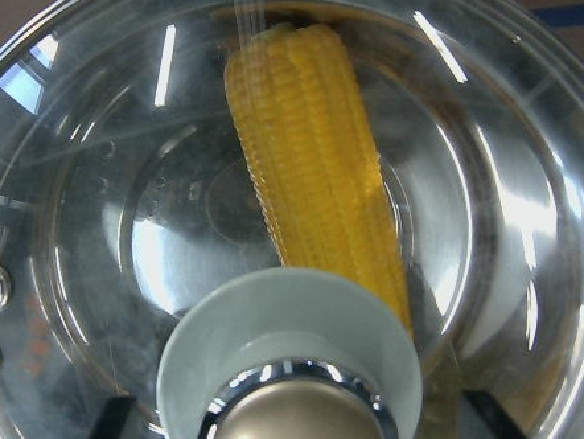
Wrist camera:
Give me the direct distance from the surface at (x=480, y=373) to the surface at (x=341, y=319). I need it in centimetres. Estimated: 12.3 centimetres.
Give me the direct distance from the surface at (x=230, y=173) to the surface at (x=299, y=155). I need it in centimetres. Estimated: 7.0 centimetres.
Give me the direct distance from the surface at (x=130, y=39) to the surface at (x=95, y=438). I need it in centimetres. Estimated: 11.8 centimetres.
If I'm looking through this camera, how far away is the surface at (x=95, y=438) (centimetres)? Its depth is about 12.8 centimetres.
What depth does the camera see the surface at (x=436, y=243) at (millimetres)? The camera is 278 millimetres from the surface at (x=436, y=243).
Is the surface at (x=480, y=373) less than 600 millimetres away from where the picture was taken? yes
